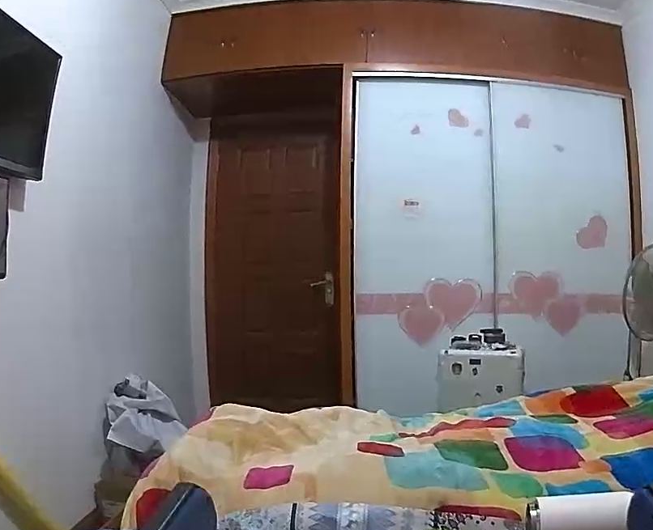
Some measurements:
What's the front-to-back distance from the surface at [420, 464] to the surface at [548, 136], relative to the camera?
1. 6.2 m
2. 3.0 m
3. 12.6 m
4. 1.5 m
4
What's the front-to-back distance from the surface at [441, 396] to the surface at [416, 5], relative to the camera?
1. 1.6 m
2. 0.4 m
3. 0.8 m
2
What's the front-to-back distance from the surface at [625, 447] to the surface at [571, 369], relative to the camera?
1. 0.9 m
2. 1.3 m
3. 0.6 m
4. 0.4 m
2
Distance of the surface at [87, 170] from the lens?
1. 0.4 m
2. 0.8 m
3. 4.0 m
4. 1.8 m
4
